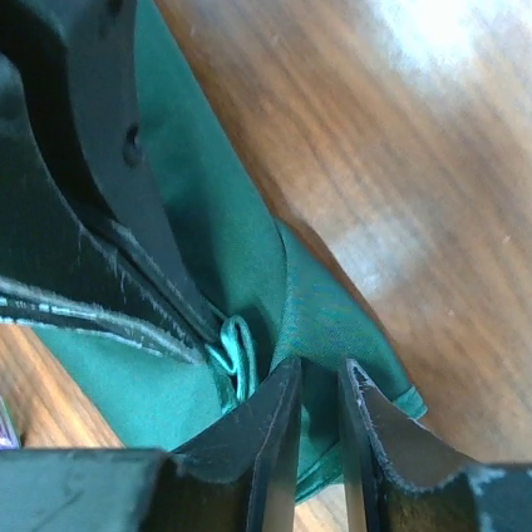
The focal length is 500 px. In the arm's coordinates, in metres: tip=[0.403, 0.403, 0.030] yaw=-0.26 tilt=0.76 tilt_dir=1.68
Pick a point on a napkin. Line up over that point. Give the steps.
Napkin: at (325, 315)
Spot straight below the gripper: (319, 367)
Error right in the image ≈ 0.001 m
Error up in the image ≈ 0.016 m
Image right, in the arm's axes = (cos(yaw), sin(yaw)) = (cos(-0.26), sin(-0.26)) = (0.966, -0.257)
Image up, in the arm's axes = (-sin(yaw), cos(yaw)) = (0.257, 0.966)
Move = error right × image right + error up × image up = 0.001 × (0.966, -0.257) + 0.016 × (0.257, 0.966) = (0.005, 0.015) m
Target = tip + move = (0.403, 0.403) + (0.005, 0.015) = (0.408, 0.418) m
Length of the move = √(0.005² + 0.015²) = 0.016 m
Lined up before the move (within 0.02 m)? 0.016 < 0.02, so yes
